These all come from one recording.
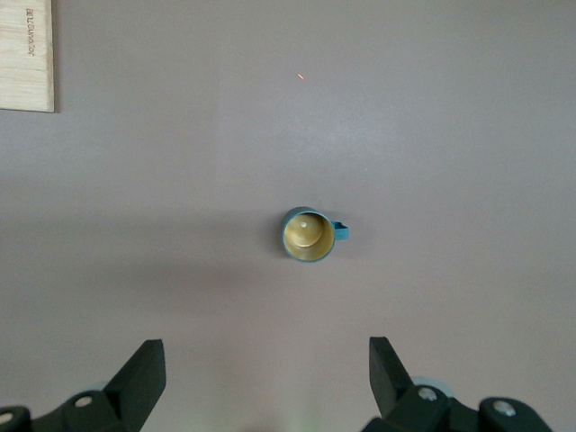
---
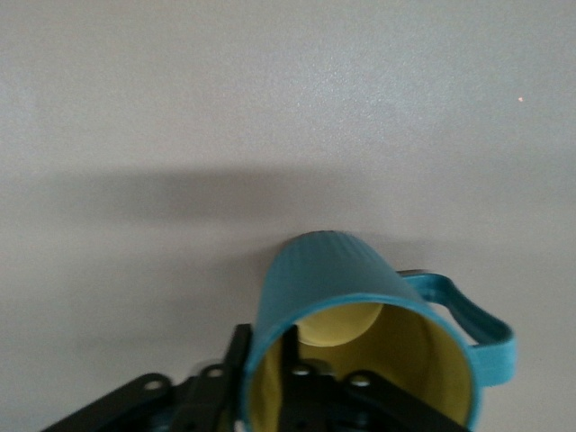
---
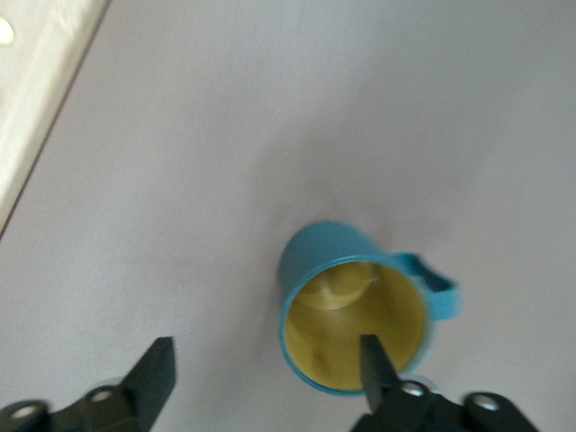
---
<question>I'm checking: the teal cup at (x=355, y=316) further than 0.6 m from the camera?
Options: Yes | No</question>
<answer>No</answer>
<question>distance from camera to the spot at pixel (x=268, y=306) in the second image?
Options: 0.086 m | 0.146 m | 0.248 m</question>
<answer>0.146 m</answer>
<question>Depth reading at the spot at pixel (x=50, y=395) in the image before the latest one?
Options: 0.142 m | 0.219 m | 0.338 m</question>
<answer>0.219 m</answer>
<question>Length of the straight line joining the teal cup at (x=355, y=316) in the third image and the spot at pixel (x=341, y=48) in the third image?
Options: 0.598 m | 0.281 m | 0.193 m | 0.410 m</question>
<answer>0.193 m</answer>
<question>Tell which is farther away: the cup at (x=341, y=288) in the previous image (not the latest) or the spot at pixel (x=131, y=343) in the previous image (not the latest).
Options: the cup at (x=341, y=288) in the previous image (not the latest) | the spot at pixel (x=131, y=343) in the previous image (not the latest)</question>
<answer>the spot at pixel (x=131, y=343) in the previous image (not the latest)</answer>
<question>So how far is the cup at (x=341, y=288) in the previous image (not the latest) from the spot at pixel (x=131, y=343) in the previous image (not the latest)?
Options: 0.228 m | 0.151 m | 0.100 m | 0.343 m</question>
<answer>0.151 m</answer>
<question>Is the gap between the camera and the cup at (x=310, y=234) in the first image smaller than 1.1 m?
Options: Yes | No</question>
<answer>Yes</answer>
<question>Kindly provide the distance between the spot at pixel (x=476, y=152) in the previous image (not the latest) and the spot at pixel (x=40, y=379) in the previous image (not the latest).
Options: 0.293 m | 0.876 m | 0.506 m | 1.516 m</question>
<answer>0.293 m</answer>
